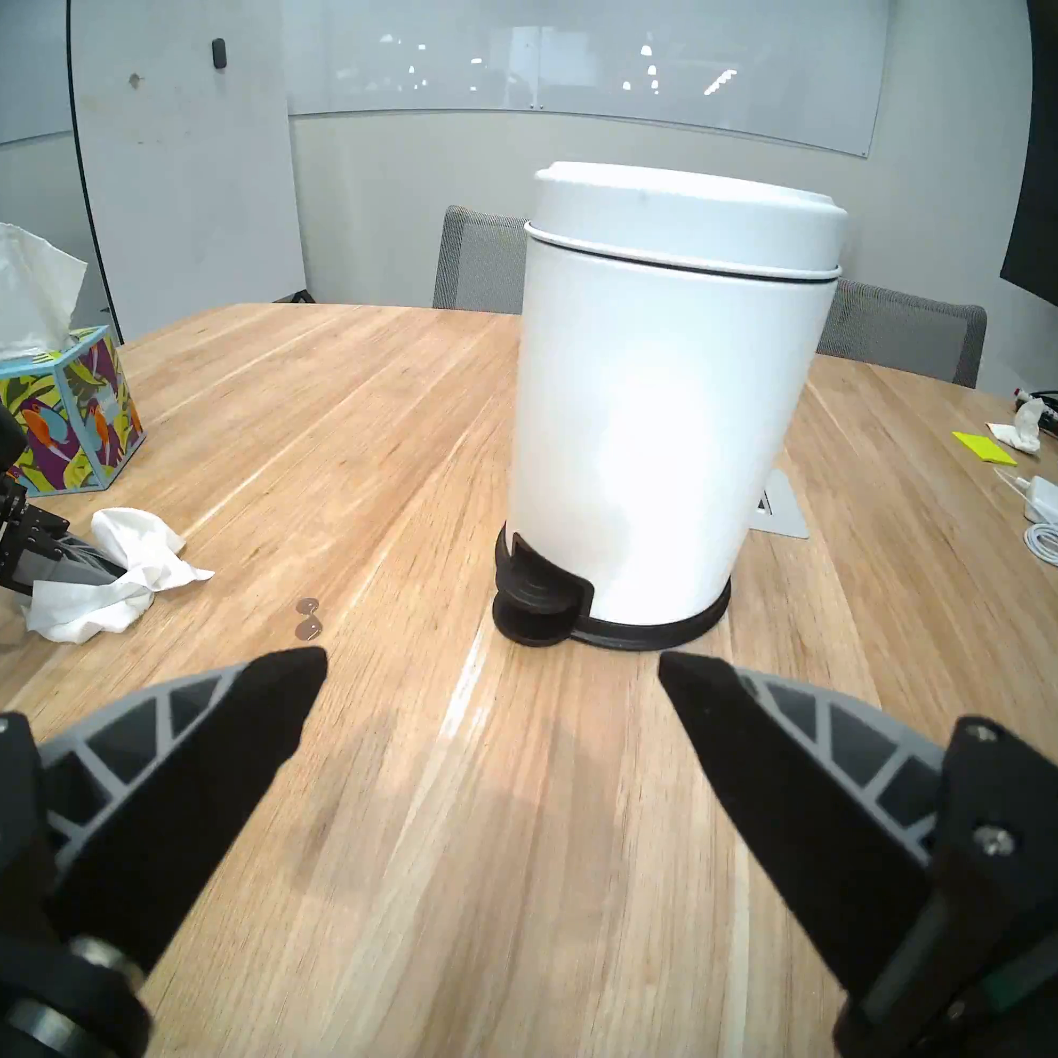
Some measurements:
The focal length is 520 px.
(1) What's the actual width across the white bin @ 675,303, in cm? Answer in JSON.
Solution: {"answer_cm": 15}
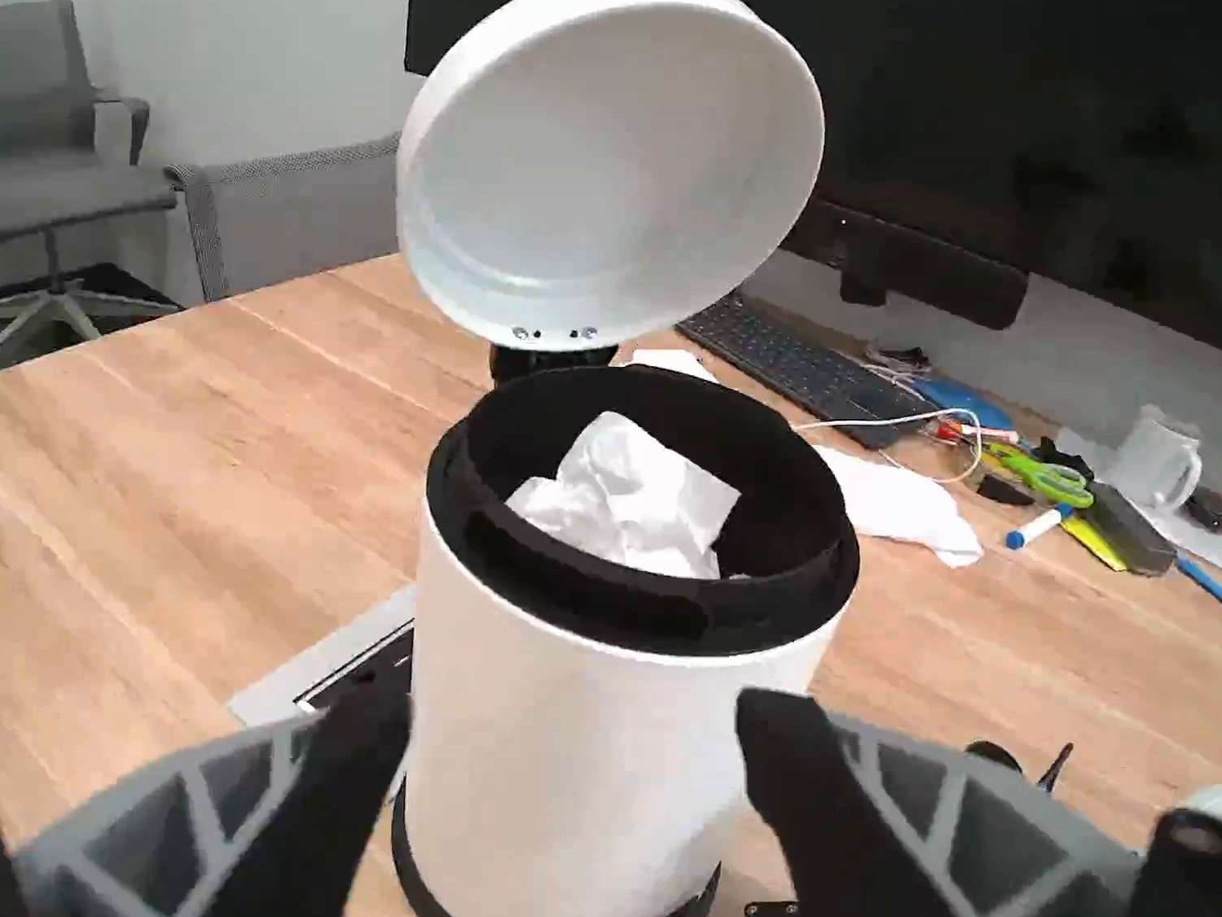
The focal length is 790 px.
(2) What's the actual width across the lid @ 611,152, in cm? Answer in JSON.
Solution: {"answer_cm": 17}
